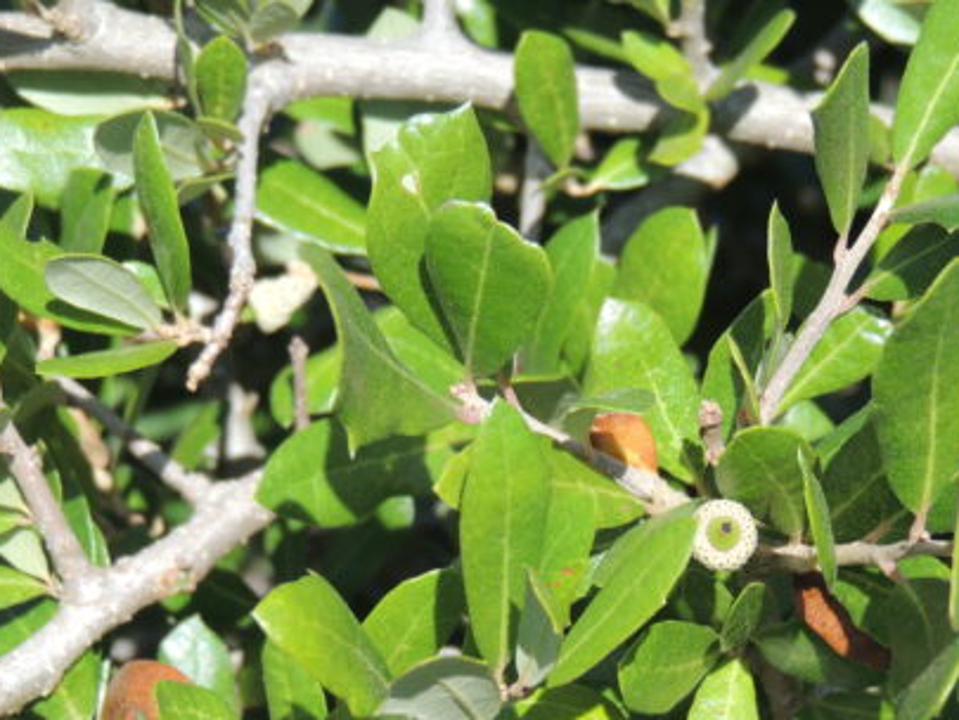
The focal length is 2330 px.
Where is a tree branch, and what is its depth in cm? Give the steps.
Location: (240, 219)
Edge pixels: (195, 389), (268, 62)
Size in the image = √((268 - 195)² + (389 - 62)²) = 335 px
Actual size ≈ 6.3 cm
Distance = focal length × actual size / size in the image = 2330 × 6.3 / 335 = 43.8 cm
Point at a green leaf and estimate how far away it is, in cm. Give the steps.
Location: (503, 526)
Edge pixels: (491, 664), (512, 408)
Size in the image = √((512 - 491)² + (664 - 408)²) = 257 px
Actual size ≈ 4.1 cm
Distance = focal length × actual size / size in the image = 2330 × 4.1 / 257 = 37.2 cm
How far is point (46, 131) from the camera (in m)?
0.460
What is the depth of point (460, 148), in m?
0.397
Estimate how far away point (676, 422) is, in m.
0.410
